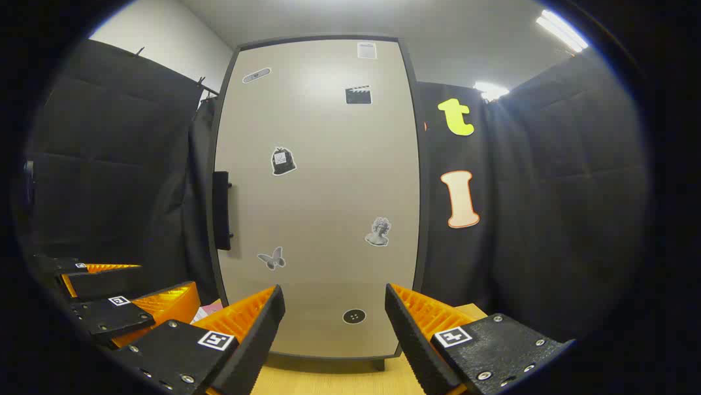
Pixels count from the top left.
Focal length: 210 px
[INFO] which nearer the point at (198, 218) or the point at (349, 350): The point at (349, 350).
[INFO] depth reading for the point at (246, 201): 31.9 cm.
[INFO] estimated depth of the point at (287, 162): 32.1 cm.
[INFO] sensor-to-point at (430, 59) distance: 137.4 cm.
